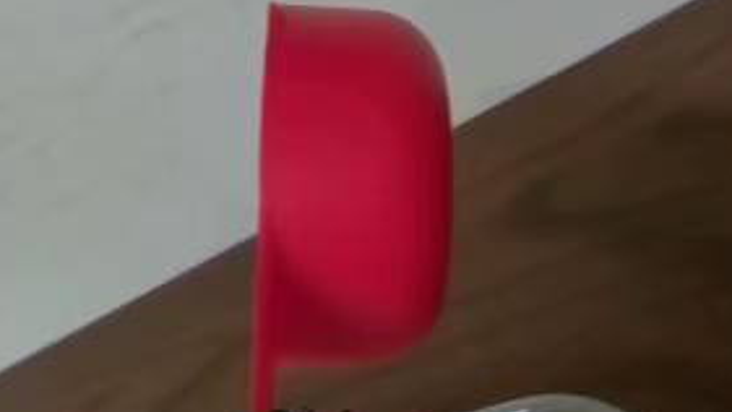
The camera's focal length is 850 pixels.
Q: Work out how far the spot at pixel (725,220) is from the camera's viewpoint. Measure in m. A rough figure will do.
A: 0.36 m
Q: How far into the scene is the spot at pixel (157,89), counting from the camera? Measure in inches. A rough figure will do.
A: 17 in
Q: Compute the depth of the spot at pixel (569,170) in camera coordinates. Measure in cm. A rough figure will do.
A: 42 cm
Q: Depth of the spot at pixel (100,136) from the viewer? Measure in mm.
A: 443 mm
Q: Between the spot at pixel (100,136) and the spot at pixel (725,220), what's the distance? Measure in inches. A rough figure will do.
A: 12 in
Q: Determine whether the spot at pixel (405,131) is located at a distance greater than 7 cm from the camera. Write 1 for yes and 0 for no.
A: 1
